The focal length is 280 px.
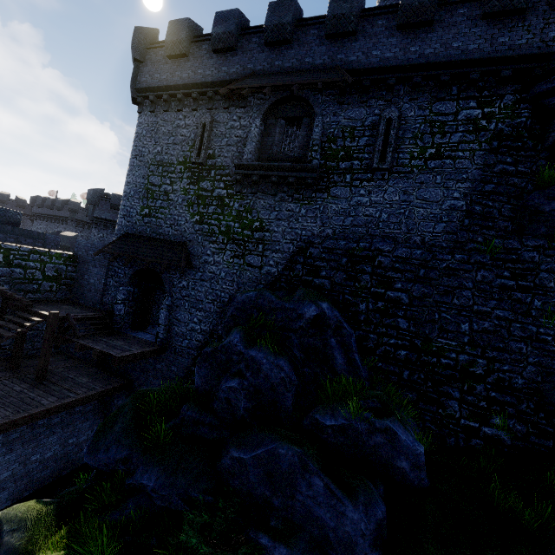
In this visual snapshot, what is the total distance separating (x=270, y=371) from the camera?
8.46 m

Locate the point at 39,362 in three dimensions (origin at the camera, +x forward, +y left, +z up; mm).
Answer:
(12742, 10930, -3882)

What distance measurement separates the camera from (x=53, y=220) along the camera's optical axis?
47.5 meters

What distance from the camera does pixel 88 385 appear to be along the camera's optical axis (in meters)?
13.6

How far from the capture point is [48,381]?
13.2m

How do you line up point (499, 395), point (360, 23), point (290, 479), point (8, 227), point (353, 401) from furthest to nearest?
point (8, 227) → point (360, 23) → point (499, 395) → point (353, 401) → point (290, 479)

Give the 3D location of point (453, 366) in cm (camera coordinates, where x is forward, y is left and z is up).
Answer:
(952, -605, -305)

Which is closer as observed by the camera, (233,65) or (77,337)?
(77,337)

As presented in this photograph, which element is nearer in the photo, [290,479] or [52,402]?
[290,479]

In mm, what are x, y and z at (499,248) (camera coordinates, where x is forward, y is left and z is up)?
(9711, -7754, 1017)

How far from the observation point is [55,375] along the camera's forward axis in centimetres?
1398

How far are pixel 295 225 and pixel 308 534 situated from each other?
10473 millimetres

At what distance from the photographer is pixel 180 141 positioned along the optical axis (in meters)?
15.4

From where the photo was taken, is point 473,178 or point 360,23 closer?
point 473,178

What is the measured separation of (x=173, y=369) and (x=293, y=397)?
8147mm

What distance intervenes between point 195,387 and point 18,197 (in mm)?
67437

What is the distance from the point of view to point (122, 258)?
1617 centimetres

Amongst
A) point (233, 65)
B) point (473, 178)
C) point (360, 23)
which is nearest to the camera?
point (473, 178)

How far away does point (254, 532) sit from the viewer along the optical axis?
6.53 meters

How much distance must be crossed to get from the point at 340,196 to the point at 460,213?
15.3ft

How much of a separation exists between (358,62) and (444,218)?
25.4 feet

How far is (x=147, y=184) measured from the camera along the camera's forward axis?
16.0 m

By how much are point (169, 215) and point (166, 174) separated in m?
2.38
